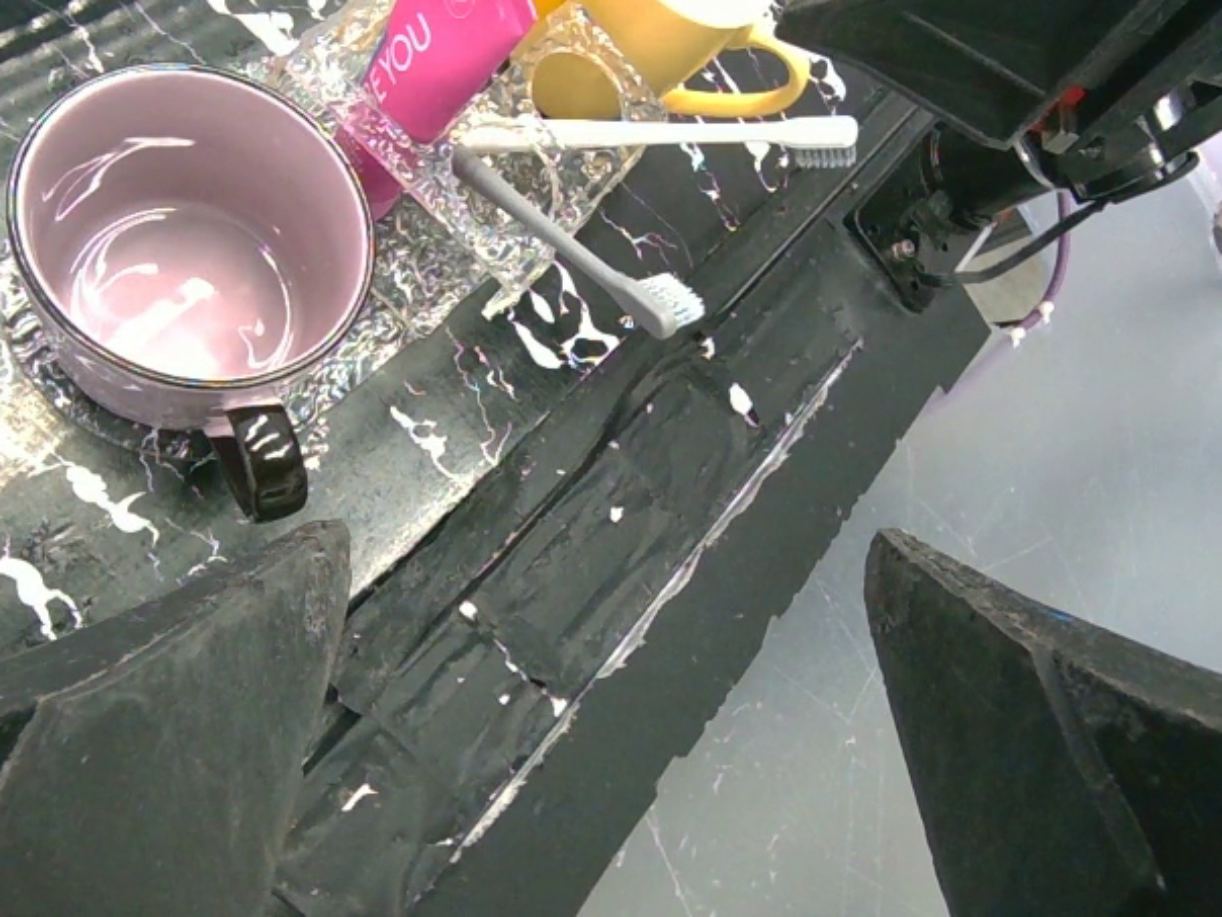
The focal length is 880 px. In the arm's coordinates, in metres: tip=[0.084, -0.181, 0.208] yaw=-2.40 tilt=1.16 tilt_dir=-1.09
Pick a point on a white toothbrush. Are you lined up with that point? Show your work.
White toothbrush: at (820, 138)
Where the gripper would land if lowered vertically: (329, 586)
Error right in the image ≈ 0.108 m
Error up in the image ≈ 0.137 m
Image right, in the arm's axes = (cos(yaw), sin(yaw)) = (cos(-2.40), sin(-2.40)) = (-0.737, -0.675)
Image up, in the arm's axes = (-sin(yaw), cos(yaw)) = (0.675, -0.737)
Move = error right × image right + error up × image up = 0.108 × (-0.737, -0.675) + 0.137 × (0.675, -0.737) = (0.013, -0.174) m
Goal = tip + move = (0.084, -0.181) + (0.013, -0.174) = (0.097, -0.355) m
Length of the move = √(0.013² + (-0.174)²) = 0.174 m
Lined up (within 0.02 m)? 0.174 ≥ 0.02, so no
